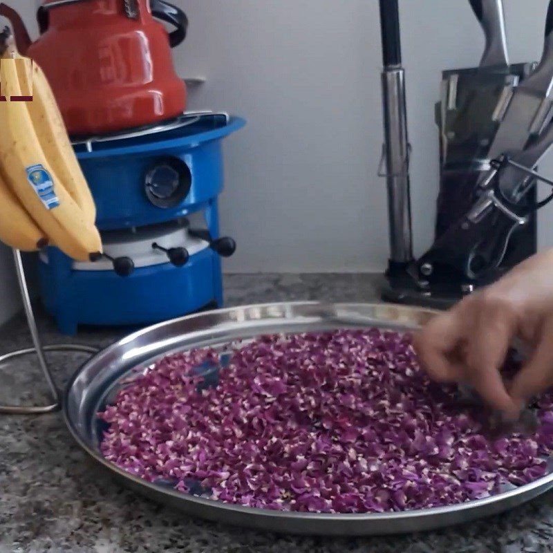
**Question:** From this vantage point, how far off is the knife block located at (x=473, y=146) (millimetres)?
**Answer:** 1267 mm.

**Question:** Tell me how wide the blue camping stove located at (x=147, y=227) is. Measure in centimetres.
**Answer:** 27.4 cm.

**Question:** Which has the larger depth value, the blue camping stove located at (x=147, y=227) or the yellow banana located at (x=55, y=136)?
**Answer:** The blue camping stove.

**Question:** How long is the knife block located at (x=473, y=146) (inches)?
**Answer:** 9.2 in.

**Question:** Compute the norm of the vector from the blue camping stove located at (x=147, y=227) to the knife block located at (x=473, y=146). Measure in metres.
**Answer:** 0.376 m.

